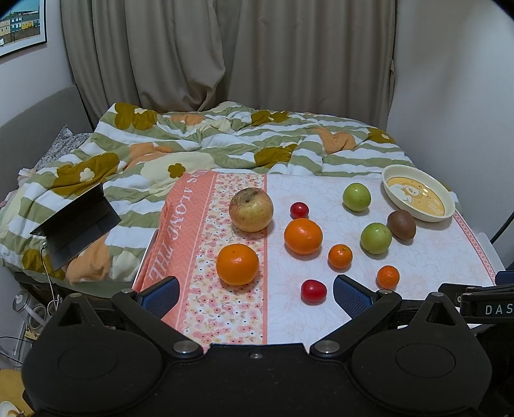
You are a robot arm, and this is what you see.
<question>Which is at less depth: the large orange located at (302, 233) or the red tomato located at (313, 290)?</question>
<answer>the red tomato</answer>
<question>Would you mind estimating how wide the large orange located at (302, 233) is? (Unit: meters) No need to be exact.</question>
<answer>I'd put it at 0.06 meters.</answer>
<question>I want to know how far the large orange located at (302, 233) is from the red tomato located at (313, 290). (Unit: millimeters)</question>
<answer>Somewhere around 87 millimeters.</answer>
